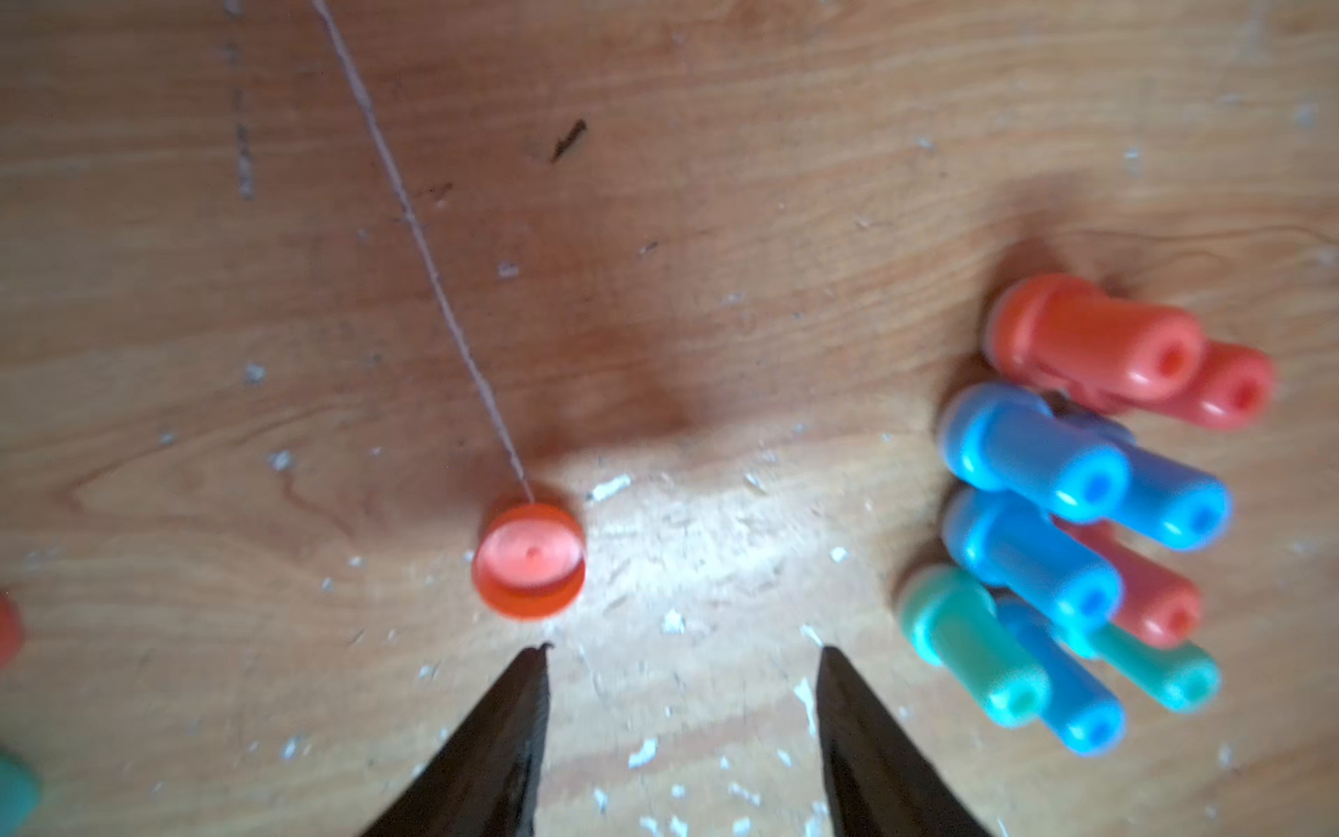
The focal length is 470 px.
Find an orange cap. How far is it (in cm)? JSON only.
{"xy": [532, 547], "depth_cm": 11.4}
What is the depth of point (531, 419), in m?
0.109
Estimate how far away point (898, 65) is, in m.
0.101
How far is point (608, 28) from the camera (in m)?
0.090
